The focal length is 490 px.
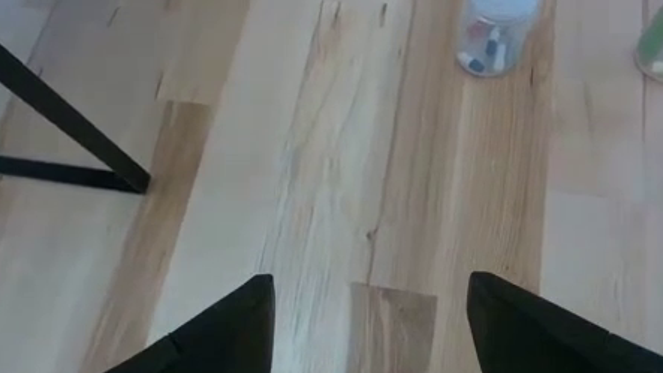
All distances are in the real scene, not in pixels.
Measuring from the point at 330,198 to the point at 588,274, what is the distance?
126 millimetres

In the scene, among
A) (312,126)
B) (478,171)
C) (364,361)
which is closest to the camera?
(364,361)

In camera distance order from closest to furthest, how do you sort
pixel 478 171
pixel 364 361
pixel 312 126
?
pixel 364 361 → pixel 478 171 → pixel 312 126

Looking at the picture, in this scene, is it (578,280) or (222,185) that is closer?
(578,280)

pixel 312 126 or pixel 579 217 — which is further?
pixel 312 126

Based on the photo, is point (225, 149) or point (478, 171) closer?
point (478, 171)

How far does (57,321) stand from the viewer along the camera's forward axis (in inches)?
9.36

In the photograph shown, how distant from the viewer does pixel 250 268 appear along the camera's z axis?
9.35 inches

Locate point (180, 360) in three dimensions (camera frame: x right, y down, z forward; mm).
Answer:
(-21, 24, 65)

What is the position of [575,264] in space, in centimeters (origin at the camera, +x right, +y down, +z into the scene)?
(11.2, 3.6, 22.1)

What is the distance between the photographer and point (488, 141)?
24.9 cm

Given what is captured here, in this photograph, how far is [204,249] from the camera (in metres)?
0.244

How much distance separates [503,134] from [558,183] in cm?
3.7

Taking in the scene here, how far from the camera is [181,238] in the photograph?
9.74 inches

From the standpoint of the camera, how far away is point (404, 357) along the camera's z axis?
21.4 cm

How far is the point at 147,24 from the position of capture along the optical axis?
1.002ft

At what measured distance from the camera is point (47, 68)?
0.301 m

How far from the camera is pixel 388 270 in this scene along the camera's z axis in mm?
230

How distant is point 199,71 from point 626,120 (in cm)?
23.2

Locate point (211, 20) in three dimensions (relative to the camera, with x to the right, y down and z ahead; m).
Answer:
(-0.073, -0.101, 0.300)

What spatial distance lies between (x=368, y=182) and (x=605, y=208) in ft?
0.371

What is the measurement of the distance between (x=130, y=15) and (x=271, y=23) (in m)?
0.093

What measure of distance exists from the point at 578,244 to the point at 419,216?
2.91 inches
